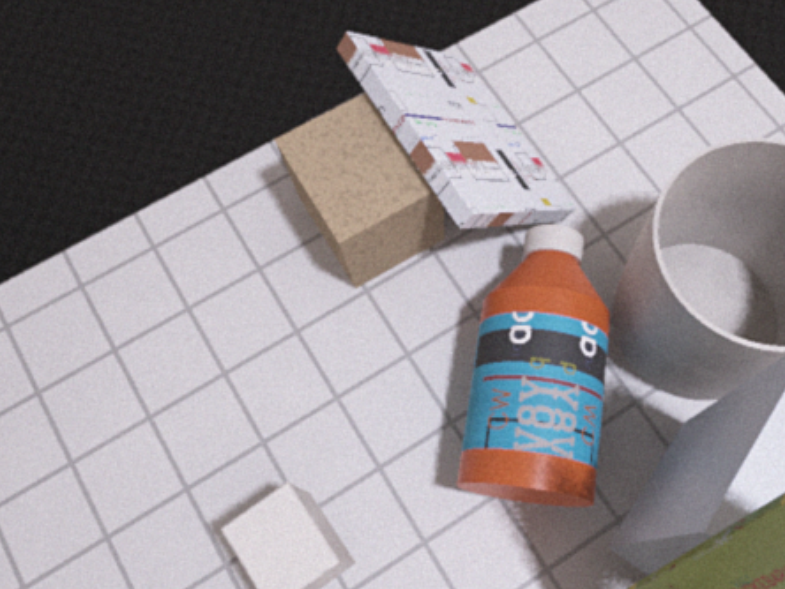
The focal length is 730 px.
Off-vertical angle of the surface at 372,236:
1°
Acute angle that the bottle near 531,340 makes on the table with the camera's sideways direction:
80°
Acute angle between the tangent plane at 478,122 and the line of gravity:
47°
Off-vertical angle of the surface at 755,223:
2°
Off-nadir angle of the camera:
22°
